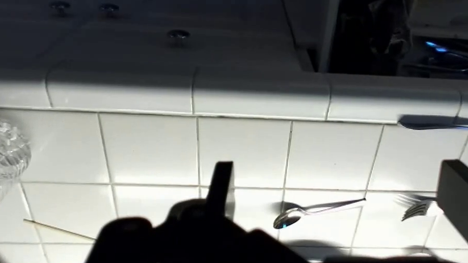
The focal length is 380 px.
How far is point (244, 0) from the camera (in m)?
0.847
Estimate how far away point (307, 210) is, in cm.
51.9
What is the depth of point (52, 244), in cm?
54.6
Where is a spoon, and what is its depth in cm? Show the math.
Position in the image: (292, 214)
Opposite edges: (274, 221), (350, 200)
Size in the image = sqrt((350 - 274)^2 + (221 - 200)^2) = 79 px
Real size: about 10.7 cm
Depth = focal length * real size / size in the image = 380 * 10.7 / 79 = 51.5 cm
